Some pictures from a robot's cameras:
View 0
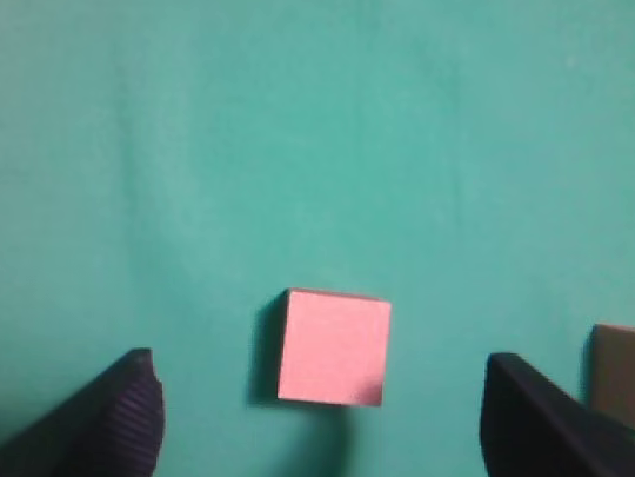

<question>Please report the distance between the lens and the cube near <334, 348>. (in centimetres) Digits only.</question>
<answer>15.9</answer>
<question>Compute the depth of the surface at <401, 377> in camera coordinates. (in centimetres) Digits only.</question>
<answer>19.1</answer>
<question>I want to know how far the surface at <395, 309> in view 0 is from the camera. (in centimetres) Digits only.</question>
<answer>19.1</answer>
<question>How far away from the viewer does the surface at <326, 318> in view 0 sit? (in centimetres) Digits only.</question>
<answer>15.9</answer>
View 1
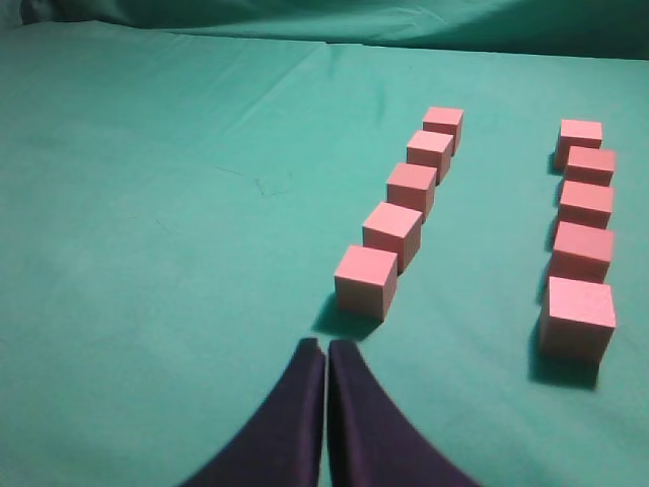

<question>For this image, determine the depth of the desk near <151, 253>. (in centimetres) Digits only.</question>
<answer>34.5</answer>
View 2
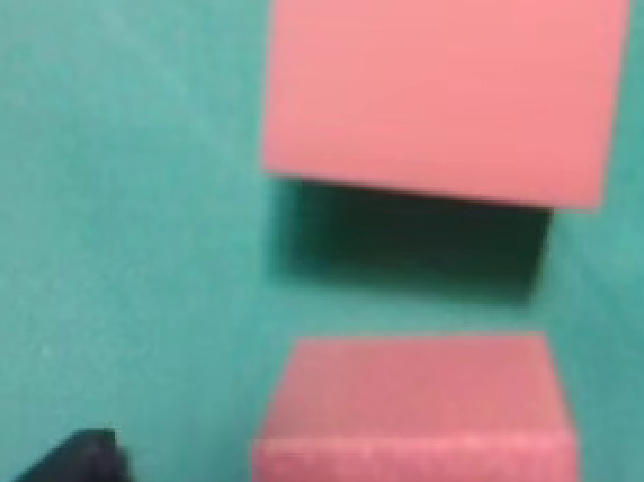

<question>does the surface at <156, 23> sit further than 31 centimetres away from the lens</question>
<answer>No.</answer>
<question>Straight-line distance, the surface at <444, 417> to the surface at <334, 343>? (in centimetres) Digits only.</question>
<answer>2.5</answer>
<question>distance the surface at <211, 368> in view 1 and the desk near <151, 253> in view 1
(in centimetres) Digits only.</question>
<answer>11.3</answer>
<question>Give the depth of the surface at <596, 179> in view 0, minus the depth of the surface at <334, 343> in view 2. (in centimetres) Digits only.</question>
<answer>6.9</answer>
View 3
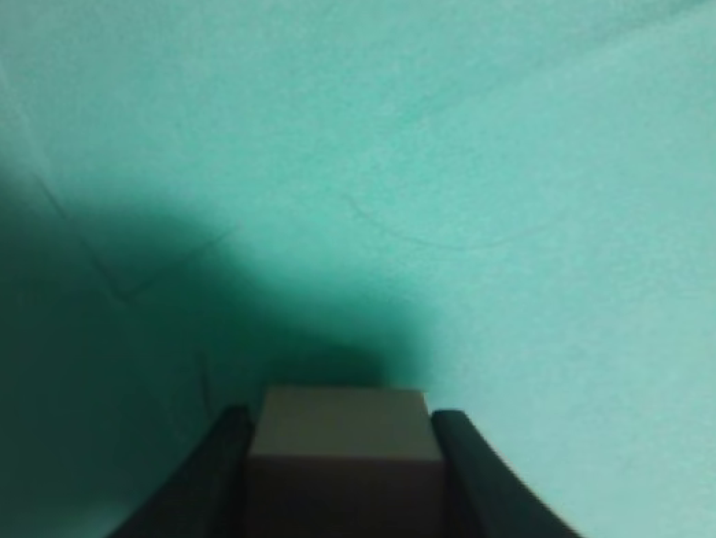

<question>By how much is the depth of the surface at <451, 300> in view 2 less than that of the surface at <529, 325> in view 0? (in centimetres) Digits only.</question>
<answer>6.8</answer>
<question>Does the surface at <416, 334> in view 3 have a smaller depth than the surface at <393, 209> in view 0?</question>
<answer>Yes.</answer>
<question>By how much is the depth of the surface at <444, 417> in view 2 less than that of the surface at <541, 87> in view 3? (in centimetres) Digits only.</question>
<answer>3.0</answer>
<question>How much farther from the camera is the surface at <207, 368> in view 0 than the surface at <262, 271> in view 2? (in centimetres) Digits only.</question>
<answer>5.8</answer>
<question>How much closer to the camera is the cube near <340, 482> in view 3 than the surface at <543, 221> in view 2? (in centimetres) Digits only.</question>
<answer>2.4</answer>
